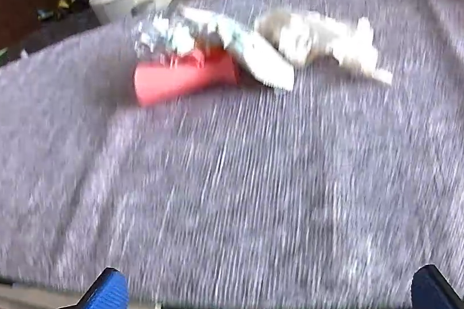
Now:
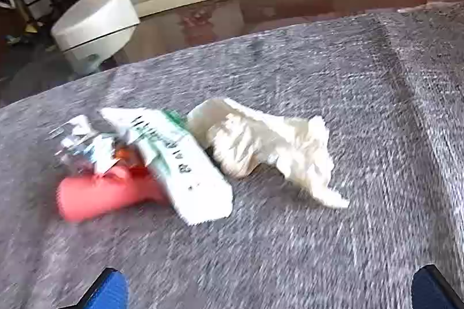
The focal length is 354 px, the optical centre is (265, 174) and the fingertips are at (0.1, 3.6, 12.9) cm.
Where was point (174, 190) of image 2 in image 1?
[249, 60]
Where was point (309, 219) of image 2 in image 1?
[360, 90]
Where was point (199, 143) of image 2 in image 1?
[266, 39]
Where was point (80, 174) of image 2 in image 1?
[157, 61]
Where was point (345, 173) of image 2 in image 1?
[387, 64]
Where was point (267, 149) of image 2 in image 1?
[324, 42]
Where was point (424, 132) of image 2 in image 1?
[449, 41]
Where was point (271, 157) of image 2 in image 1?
[327, 47]
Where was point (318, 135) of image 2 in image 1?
[365, 31]
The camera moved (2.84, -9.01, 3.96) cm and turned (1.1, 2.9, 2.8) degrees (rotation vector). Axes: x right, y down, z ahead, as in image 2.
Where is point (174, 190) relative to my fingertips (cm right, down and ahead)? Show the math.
Match in image 1: (249, 60)
Lens distortion: small
Corrected for the turn = (249, 60) rotated by (-1.1, -2.9, -2.8) degrees = (226, 68)
Shift in y = 68 − 190 = -122 px
Pixels from centre = 68 − 174 = -106 px
Depth = (focal length × move down − pixels from centre × move ahead) ÷ shift = (354 × (-9.01) − (-106) × 3.96) ÷ (-122) = (-3189.54 − (-419.76)) ÷ (-122) = -2769.78 ÷ (-122) = 22.7 cm
Right of the camera ≈ -6.0 cm
Down from the camera ≈ 1.1 cm
Offset = (right, down, depth) − fingertips = (-6.0, 1.1, 22.7) − (0.1, 3.6, 12.9) = (-6.1, -2.5, 9.8) cm
Would the fingertips close on that exact spot? no
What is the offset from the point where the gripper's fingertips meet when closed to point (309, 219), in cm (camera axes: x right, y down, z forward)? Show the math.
Match in image 1: (360, 90)
Lens distortion: small
Corrected for the turn = (360, 90) rotated by (-1.1, -2.9, -2.8) degrees = (337, 94)
Shift in y = 94 − 219 = -125 px
Pixels from centre = 94 − 174 = -80 px
Depth = (focal length × move down − pixels from centre × move ahead) ÷ shift = (354 × (-9.01) − (-80) × 3.96) ÷ (-125) = (-3189.54 − (-316.8)) ÷ (-125) = -2872.74 ÷ (-125) = 23.0 cm
Right of the camera = (x − centre x) × depth ÷ focal length = (309 − 265) × 23.0 ÷ 354 = 2.9 cm
Down from the camera = (y − centre y) × depth ÷ focal length = (219 − 174) × 23.0 ÷ 354 = 2.9 cm
Offset = (right, down, depth) − fingertips = (2.9, 2.9, 23.0) − (0.1, 3.6, 12.9) = (2.8, -0.7, 10.1) cm
Would the fingertips close on that exact spot? no
